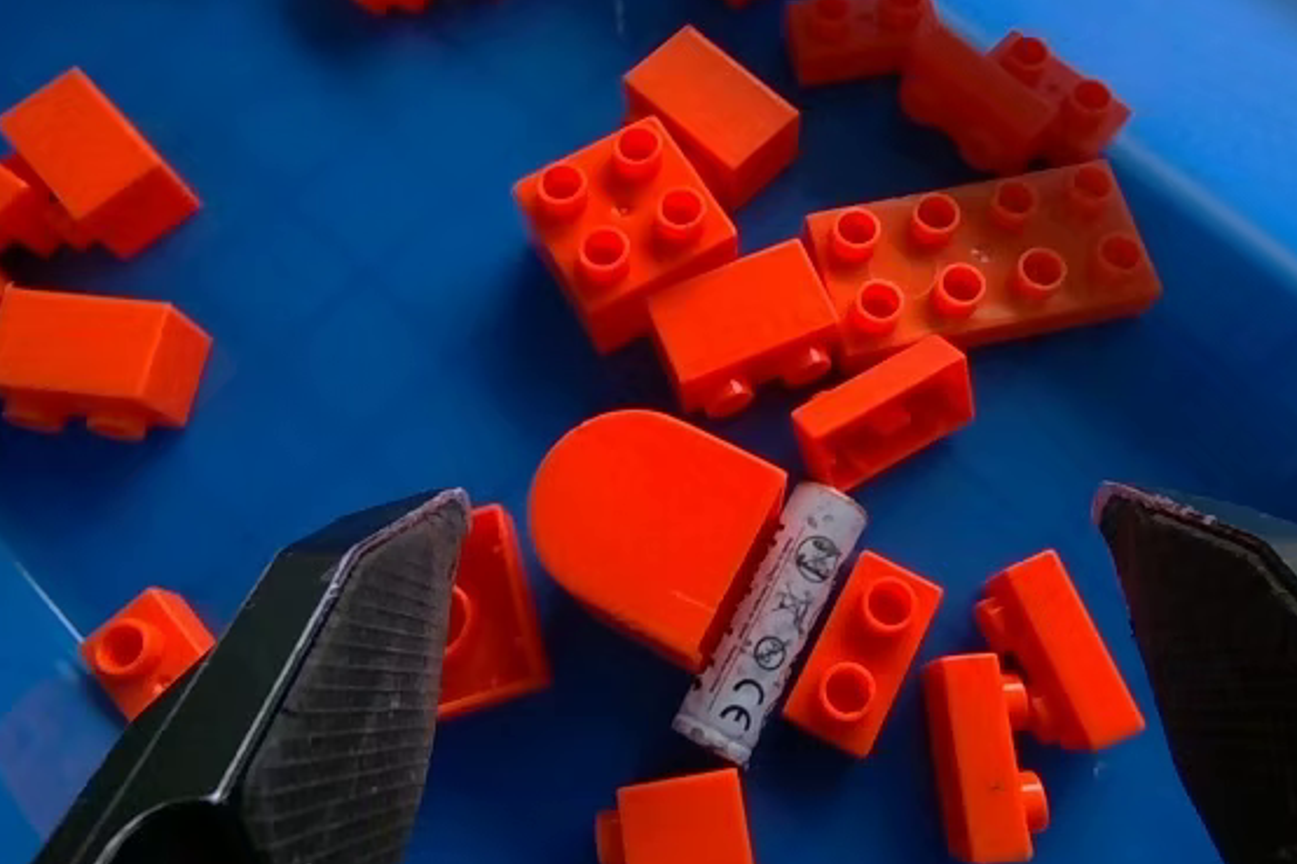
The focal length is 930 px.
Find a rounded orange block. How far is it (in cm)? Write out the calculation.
Pixel: (654, 513)
Opposite edges: (537, 471), (749, 577)
Size in the image = √((749 - 537)² + (577 - 471)²) = 237 px
Actual size ≈ 3.4 cm
Depth = focal length · actual size / size in the image = 930 · 3.4 / 237 = 13.3 cm
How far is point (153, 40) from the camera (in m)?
0.196
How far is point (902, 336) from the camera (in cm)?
16.4
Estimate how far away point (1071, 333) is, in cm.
17.0
